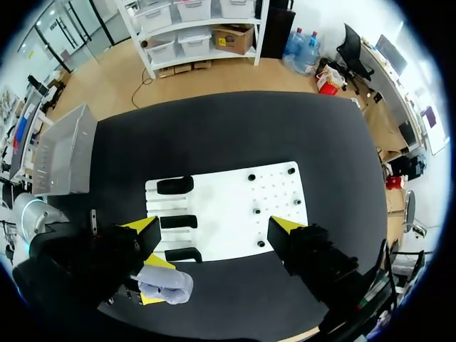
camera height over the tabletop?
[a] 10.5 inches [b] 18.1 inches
a
